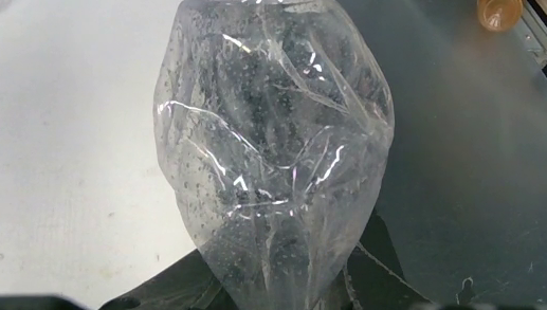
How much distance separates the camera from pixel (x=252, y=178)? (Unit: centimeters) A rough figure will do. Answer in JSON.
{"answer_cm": 8}
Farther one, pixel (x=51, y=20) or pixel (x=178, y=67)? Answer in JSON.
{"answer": "pixel (x=51, y=20)"}
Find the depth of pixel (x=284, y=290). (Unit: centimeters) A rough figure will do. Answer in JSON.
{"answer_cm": 8}
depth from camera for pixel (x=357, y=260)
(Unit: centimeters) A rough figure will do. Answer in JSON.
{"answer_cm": 10}
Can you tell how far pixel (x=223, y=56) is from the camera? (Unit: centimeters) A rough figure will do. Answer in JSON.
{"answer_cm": 8}
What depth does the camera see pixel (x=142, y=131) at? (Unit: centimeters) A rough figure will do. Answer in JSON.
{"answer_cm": 47}
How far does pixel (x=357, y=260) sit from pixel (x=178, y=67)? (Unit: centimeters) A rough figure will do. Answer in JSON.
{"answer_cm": 5}
